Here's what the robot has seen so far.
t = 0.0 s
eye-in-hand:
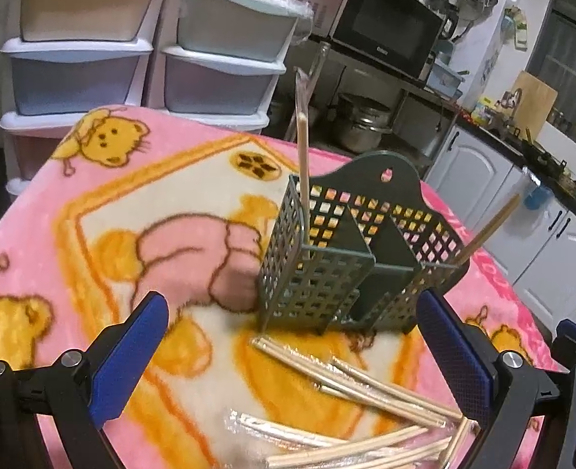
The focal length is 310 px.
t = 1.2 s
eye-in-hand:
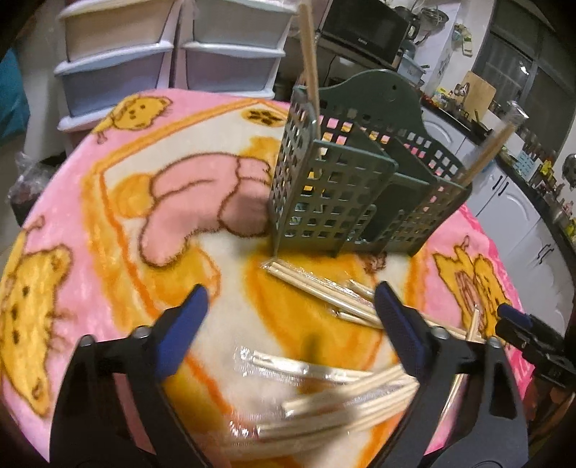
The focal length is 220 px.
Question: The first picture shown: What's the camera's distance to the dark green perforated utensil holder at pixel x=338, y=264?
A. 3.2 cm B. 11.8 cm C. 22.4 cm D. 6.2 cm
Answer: C

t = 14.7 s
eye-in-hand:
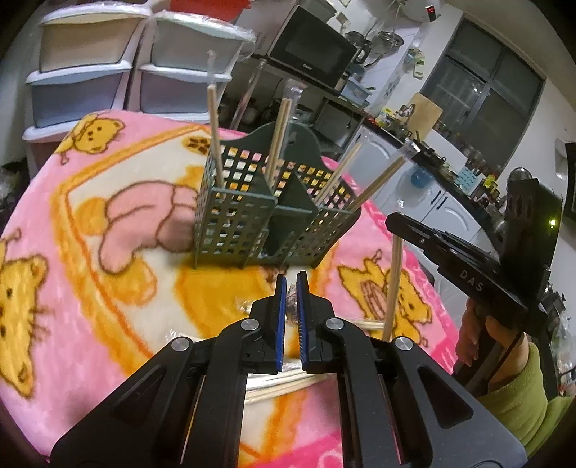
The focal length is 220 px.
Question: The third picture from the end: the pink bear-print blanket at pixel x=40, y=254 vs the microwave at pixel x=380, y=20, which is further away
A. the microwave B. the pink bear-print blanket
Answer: A

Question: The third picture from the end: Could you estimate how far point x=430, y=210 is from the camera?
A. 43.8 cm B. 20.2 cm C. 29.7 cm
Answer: C

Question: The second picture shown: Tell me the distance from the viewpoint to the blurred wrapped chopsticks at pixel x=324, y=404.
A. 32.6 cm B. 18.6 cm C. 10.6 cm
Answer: C

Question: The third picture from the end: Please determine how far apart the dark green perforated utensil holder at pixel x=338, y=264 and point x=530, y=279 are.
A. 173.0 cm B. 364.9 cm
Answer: A

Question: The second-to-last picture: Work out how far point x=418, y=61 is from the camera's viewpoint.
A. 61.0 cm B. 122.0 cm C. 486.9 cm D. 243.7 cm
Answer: B

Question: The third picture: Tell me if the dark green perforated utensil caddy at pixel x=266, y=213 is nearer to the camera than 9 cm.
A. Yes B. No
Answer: B

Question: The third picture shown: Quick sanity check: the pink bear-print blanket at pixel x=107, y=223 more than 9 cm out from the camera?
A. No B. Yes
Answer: B

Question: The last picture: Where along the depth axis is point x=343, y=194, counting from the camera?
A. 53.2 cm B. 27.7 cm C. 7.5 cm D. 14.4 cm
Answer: B

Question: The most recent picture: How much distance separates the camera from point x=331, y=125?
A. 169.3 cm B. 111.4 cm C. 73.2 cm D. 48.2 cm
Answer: A

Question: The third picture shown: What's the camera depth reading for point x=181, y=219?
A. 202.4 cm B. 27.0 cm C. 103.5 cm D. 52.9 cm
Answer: B

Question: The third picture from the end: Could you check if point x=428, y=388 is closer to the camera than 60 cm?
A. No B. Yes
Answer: B

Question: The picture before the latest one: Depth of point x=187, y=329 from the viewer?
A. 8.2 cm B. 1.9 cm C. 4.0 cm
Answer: A

